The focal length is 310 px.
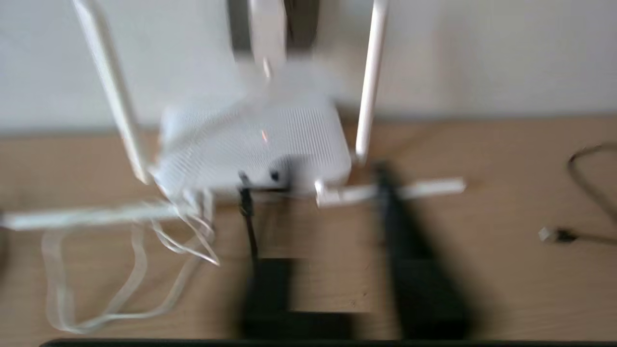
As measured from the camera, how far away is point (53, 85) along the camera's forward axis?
344 millimetres

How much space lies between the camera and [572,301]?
297mm

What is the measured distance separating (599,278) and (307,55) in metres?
0.386

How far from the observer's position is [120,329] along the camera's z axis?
0.268 meters

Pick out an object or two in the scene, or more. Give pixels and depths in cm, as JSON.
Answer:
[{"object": "plug", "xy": [246, 200], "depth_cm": 31.7}]

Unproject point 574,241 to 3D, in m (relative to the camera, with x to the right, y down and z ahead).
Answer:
(0.291, 0.069, 0.338)

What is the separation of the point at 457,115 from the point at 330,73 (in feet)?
0.716

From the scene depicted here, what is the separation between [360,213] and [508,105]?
0.316 meters

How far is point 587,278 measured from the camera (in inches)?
12.28

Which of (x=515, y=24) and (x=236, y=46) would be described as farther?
(x=515, y=24)

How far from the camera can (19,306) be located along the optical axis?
10.87 inches

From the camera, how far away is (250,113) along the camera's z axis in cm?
37.7

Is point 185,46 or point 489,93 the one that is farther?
point 489,93

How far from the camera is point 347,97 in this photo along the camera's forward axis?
418 millimetres

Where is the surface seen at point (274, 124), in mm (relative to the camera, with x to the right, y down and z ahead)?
(-40, -63, 366)

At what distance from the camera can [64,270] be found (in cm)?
29.7

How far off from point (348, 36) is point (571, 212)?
33.2cm

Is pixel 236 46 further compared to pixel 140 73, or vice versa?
pixel 140 73
